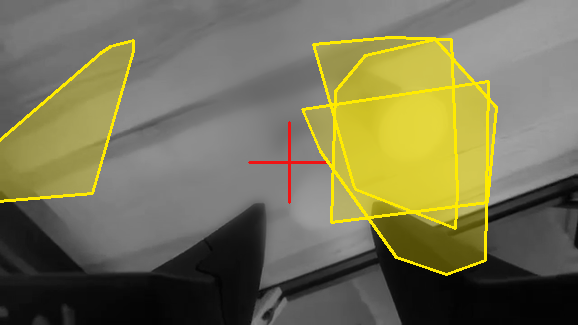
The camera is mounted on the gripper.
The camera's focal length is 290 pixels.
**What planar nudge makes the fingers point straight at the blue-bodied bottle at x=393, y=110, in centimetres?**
2.5 right; 3.9 up

